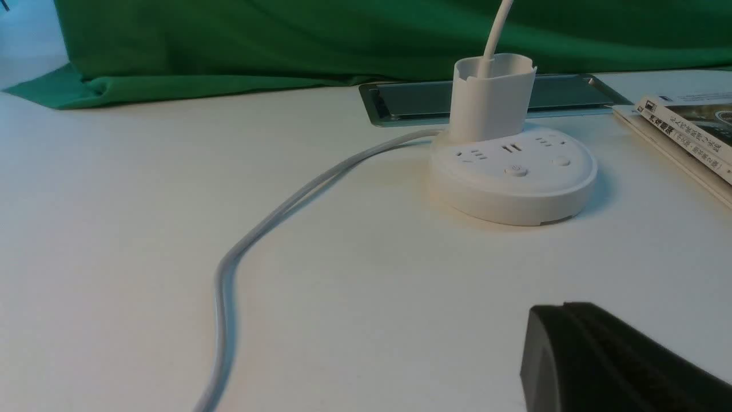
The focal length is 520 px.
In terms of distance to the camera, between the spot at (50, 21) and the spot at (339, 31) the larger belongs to the spot at (50, 21).
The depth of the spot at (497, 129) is 42cm.
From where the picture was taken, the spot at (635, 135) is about 51cm away.
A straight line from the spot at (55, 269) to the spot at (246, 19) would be 33cm long.
